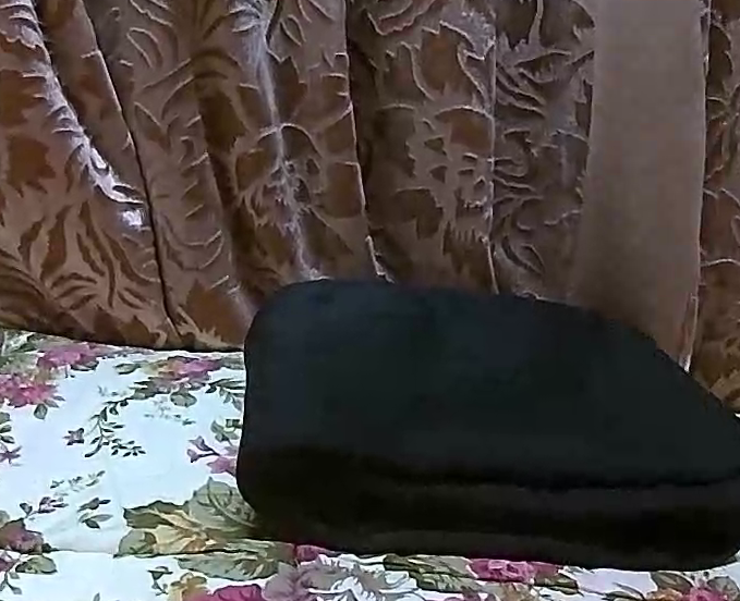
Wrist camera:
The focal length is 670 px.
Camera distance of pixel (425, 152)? I'd estimate 49.8 cm.
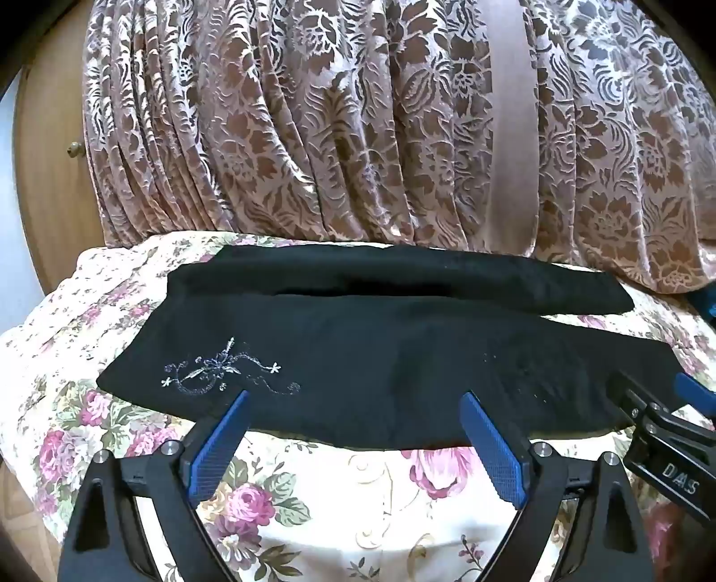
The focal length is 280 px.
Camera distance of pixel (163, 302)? I'd estimate 33.4 cm.
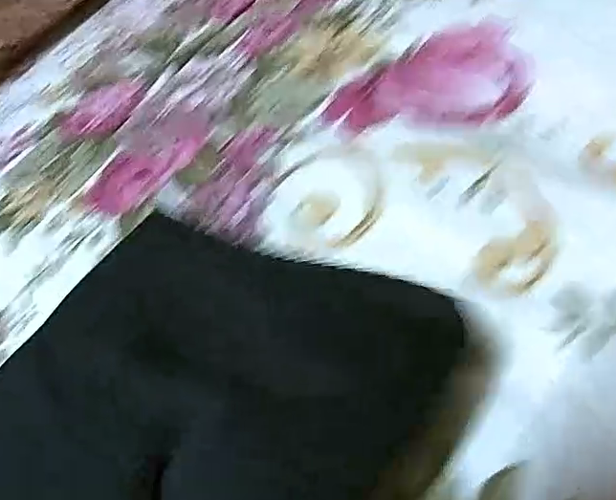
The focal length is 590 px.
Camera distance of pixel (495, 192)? I'd estimate 13.3 cm.
